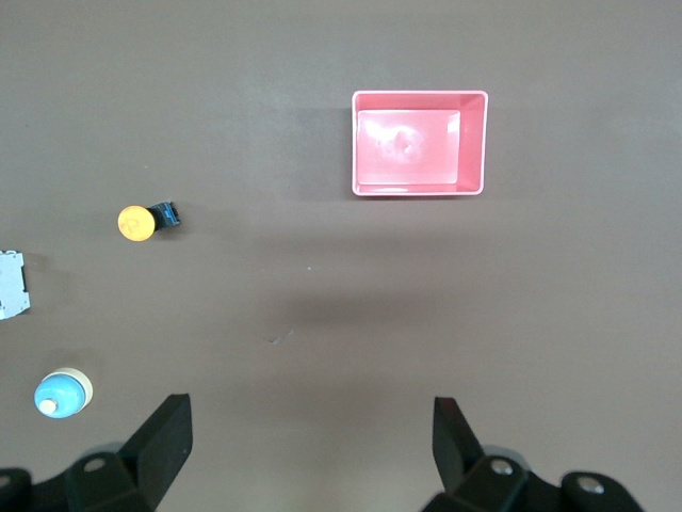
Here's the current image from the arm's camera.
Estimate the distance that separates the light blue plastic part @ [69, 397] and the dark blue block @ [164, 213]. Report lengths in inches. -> 10.5 in
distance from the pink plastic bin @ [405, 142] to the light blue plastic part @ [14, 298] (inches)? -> 20.5 in
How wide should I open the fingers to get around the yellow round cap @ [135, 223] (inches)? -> 1.5 in
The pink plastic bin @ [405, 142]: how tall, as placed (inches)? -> 2.3 in
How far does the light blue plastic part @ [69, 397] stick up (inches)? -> 1.8 in
